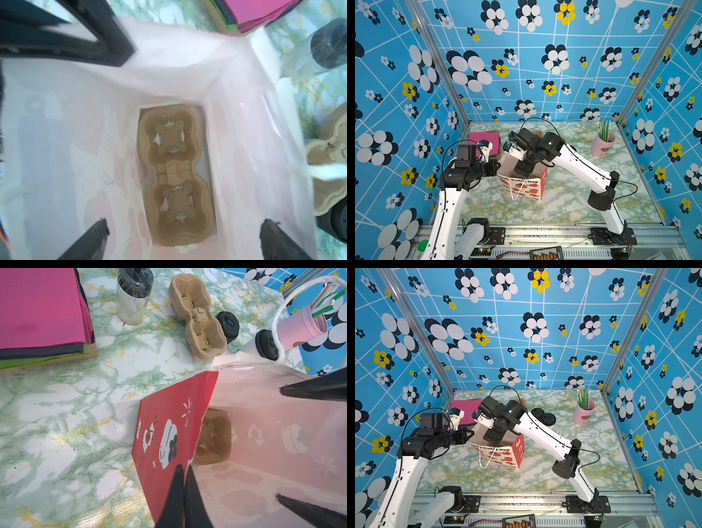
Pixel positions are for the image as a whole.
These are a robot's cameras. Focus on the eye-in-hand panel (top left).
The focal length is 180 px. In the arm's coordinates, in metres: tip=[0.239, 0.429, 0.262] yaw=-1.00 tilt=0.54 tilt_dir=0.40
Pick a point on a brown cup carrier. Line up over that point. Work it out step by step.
Brown cup carrier: pixel (174, 174)
Spot straight below the gripper: (169, 168)
Gap right in the image ≈ 0.010 m
Gap up in the image ≈ -0.011 m
Image right, in the arm's axes = (cos(yaw), sin(yaw)) = (cos(-1.00), sin(-1.00)) = (0.540, -0.841)
Image up, in the arm's axes = (-sin(yaw), cos(yaw)) = (0.841, 0.540)
Move = gap right × image right + gap up × image up = 0.010 × (0.540, -0.841) + (-0.011) × (0.841, 0.540) = (-0.004, -0.014) m
New position = tip + move = (0.239, 0.429) + (-0.004, -0.014) = (0.235, 0.415) m
Length of the move = √((-0.004)² + (-0.014)²) = 0.015 m
Lined up already (within 0.02 m)? 0.015 < 0.02, so yes
